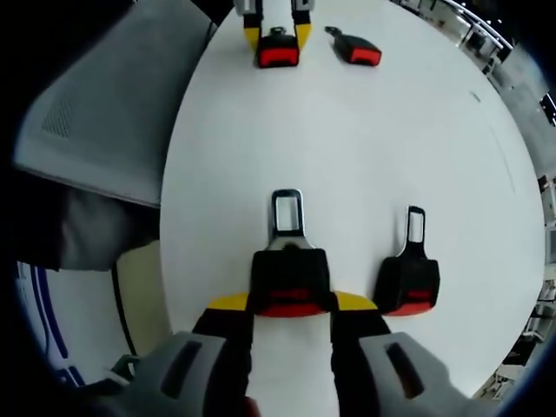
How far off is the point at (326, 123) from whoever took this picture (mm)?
Roughly 156 millimeters from the viewpoint.
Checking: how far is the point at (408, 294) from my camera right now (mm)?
I'd estimate 97 millimeters.
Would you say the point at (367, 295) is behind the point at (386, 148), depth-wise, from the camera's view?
No
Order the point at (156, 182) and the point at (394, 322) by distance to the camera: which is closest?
The point at (394, 322) is closer.
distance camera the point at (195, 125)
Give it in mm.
Somewhere near 163 millimeters.
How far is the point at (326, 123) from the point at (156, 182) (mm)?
Around 179 millimeters, point to point.
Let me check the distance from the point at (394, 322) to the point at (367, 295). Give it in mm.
Best guess: 43 millimeters.
